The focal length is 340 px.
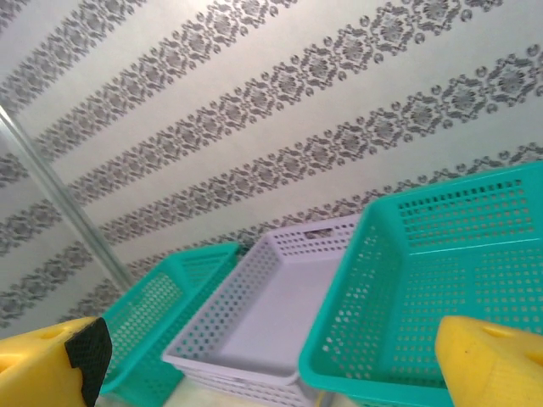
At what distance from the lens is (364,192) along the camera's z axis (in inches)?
24.14

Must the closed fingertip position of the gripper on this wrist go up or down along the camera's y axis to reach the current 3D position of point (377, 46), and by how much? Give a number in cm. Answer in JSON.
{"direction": "up", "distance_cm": 27.6}

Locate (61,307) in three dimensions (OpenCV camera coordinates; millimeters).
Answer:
(-528, 252, 830)

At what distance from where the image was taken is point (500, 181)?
45.6 centimetres

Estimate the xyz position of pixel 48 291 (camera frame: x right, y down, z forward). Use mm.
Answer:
(-550, 208, 814)

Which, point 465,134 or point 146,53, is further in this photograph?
point 146,53

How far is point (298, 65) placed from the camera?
0.547 m

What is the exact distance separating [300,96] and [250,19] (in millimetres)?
145

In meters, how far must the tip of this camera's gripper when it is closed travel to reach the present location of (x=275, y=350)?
0.456

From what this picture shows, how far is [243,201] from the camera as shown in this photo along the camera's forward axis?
71.7 centimetres

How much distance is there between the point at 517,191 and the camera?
449mm

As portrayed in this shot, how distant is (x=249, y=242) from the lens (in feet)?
2.517

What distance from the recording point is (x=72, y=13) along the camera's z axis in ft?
2.091

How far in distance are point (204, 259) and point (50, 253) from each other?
41.6cm

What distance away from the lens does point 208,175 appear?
71.5 cm

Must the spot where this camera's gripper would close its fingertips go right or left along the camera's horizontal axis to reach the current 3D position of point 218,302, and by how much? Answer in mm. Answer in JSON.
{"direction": "left", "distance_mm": 96}

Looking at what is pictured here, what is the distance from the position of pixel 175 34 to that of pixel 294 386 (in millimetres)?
587

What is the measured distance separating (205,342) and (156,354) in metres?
0.085

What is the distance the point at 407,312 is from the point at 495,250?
0.519 ft

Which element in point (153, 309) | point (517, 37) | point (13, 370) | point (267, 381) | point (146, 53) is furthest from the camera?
point (153, 309)

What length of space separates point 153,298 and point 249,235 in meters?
0.268

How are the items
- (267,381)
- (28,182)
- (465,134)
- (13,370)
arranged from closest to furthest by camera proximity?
(13,370)
(267,381)
(465,134)
(28,182)

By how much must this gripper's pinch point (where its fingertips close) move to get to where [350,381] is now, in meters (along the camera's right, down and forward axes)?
(0.067, 0.113, 0.188)

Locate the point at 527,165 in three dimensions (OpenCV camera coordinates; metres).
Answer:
(0.338, -0.055, 0.436)

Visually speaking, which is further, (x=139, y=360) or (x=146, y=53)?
(x=146, y=53)

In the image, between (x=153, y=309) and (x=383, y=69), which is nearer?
(x=383, y=69)

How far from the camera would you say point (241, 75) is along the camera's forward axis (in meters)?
0.587
